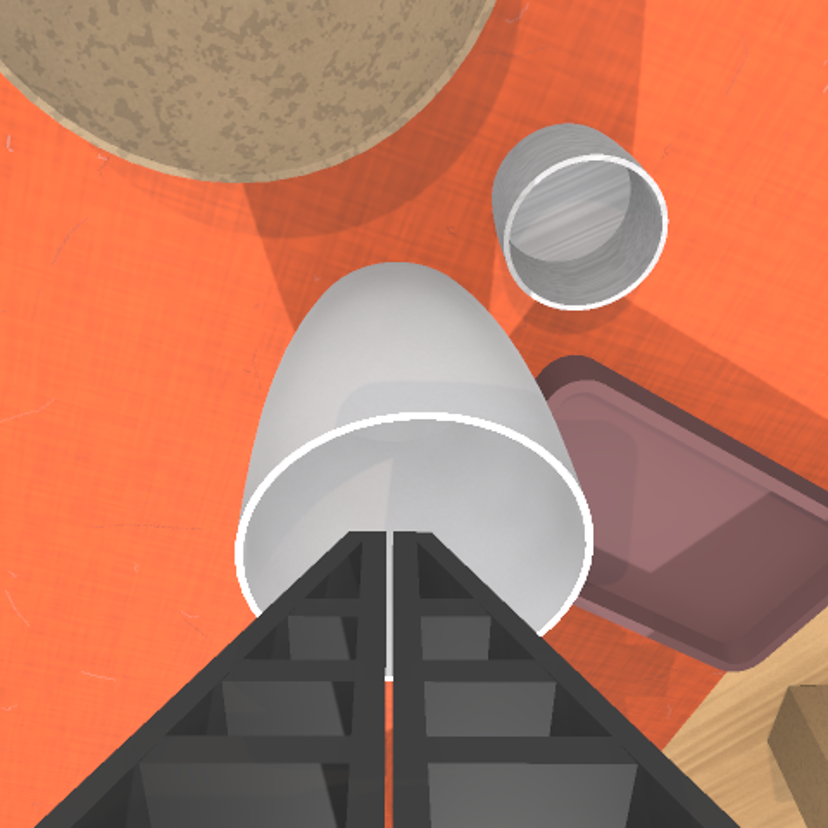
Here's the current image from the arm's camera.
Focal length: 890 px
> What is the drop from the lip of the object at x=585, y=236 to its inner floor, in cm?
Approximately 2.0 cm
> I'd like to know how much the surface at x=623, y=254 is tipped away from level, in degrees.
Approximately 88°
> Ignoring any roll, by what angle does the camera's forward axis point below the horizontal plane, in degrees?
Approximately 56°
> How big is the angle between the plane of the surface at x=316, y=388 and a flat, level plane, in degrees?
Approximately 89°
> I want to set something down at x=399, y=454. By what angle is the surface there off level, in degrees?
Approximately 78°
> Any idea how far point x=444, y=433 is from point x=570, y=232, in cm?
Approximately 5.4 cm
